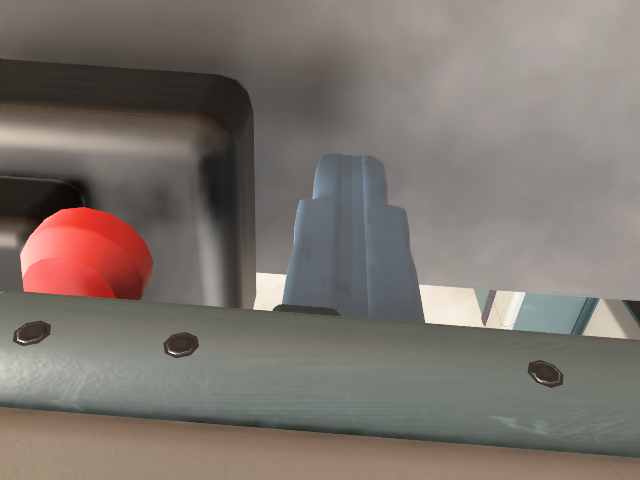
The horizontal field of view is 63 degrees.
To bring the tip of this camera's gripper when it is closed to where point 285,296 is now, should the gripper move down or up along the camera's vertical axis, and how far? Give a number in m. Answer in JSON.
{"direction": "down", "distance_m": 0.029}

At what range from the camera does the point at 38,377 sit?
2.59 inches

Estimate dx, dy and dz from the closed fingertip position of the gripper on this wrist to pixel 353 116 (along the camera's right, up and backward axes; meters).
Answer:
(0.003, 0.026, -0.022)

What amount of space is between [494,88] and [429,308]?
1.193m

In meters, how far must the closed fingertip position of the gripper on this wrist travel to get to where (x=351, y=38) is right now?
0.049

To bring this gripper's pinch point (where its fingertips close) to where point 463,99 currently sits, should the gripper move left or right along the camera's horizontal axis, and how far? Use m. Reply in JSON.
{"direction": "right", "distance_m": 0.041}

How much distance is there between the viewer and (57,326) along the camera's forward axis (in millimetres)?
73

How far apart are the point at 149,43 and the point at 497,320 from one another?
98.6 centimetres

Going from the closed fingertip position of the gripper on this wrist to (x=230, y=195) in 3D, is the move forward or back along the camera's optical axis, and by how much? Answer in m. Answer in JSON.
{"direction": "back", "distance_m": 0.030}

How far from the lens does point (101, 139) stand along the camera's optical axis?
122mm

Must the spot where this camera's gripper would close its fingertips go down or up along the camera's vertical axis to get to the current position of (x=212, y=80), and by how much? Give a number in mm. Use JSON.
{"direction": "up", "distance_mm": 26}

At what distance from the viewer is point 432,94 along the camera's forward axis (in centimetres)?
17.9

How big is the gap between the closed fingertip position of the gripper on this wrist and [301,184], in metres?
0.042

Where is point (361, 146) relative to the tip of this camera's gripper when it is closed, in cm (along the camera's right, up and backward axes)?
(0.6, 1.7, -2.9)

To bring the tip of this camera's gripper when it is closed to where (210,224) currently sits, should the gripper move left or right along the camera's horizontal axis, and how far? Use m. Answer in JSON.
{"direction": "left", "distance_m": 0.037}

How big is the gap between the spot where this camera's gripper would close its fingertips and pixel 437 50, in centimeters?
5.4

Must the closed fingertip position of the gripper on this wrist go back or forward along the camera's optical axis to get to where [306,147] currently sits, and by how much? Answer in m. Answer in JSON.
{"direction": "forward", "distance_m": 0.030}

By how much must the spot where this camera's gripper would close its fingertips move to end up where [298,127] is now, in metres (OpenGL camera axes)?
(-0.017, 0.023, -0.025)

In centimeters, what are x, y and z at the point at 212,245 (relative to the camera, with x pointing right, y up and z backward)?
(-2.8, -0.1, -13.8)

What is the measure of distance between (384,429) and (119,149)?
0.092 metres
